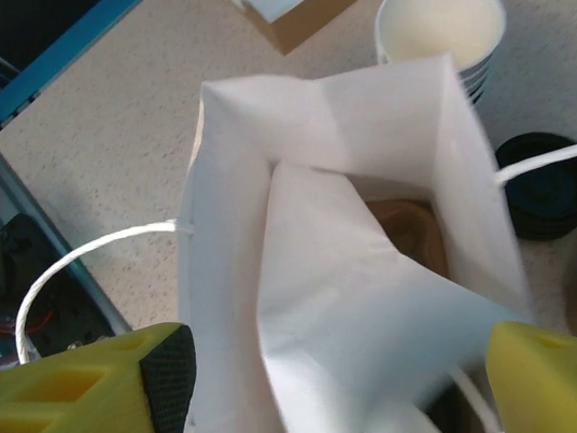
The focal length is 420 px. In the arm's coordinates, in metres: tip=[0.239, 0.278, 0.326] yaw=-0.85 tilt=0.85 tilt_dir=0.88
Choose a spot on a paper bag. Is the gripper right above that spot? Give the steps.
Paper bag: pixel (309, 117)
Spot straight below the gripper: (397, 349)
Gap right in the image: about -0.031 m
Gap up in the image: about 0.115 m
Image right, in the arm's axes = (cos(yaw), sin(yaw)) = (cos(-0.85), sin(-0.85)) = (0.660, -0.751)
Image up, in the arm's axes = (-sin(yaw), cos(yaw)) = (0.751, 0.660)
Move = gap right * image right + gap up * image up = -0.031 * (0.660, -0.751) + 0.115 * (0.751, 0.660) = (0.066, 0.099) m
Target = tip + move = (0.239, 0.278) + (0.066, 0.099) = (0.305, 0.377) m
Distance to move = sqrt(0.066^2 + 0.099^2) = 0.119 m
Lined up (within 0.02 m)? 0.119 >= 0.02, so no
